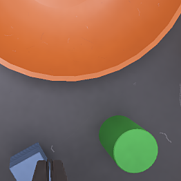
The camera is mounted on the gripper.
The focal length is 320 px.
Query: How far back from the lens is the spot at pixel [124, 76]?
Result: Around 247mm.
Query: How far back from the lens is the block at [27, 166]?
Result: Around 217mm.
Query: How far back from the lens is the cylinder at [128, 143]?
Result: Around 211mm.
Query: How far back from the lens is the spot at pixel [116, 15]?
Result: Around 227mm.
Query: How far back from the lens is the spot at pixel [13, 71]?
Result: Around 229mm.
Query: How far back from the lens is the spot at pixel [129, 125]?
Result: Around 220mm.
